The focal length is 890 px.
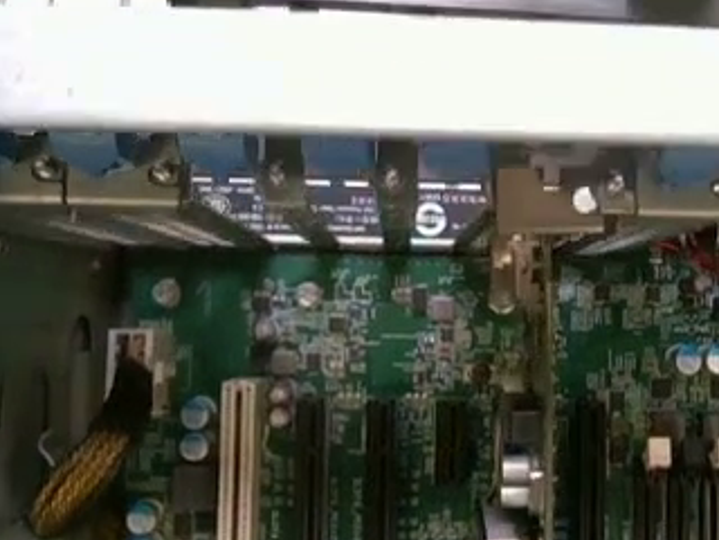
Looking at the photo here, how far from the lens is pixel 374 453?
0.26 meters

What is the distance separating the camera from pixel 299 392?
267mm

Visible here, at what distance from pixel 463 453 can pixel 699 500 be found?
73 mm

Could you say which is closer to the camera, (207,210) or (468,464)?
(207,210)

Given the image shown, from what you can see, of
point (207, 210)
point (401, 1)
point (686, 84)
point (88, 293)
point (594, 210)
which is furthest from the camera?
point (401, 1)

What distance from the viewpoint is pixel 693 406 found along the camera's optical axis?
26.2 cm

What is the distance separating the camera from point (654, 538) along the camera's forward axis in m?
0.26

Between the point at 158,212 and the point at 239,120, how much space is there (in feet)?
0.19

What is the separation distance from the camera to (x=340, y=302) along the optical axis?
0.27 metres

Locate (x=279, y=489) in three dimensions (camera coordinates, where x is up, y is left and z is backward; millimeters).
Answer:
(-64, 23, -265)

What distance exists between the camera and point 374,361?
26.7 cm

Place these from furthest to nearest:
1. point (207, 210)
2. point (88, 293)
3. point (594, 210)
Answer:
1. point (88, 293)
2. point (207, 210)
3. point (594, 210)

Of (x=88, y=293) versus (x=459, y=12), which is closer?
(x=88, y=293)

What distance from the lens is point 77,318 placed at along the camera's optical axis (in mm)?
250

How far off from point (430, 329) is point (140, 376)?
0.09m

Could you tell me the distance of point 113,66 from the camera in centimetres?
11.9

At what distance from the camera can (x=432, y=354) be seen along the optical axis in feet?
0.88

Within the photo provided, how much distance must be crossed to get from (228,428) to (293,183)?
116mm

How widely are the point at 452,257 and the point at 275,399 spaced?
67mm

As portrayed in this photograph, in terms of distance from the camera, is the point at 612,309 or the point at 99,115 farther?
the point at 612,309

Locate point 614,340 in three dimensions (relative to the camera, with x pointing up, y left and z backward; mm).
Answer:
(-22, -78, -265)

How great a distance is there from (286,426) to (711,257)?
0.449 feet

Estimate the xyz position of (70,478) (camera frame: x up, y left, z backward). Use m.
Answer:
(-0.045, 0.062, -0.199)
